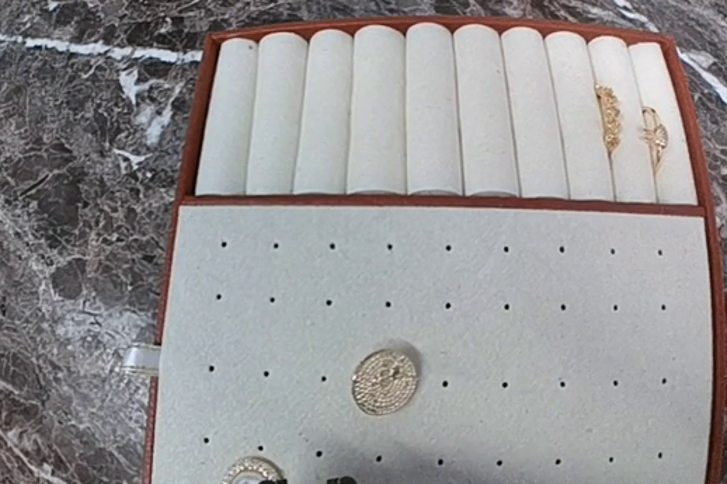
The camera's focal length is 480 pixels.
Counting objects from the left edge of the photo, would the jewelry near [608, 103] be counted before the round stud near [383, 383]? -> no
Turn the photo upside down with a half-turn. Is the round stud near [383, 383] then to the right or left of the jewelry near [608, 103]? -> right
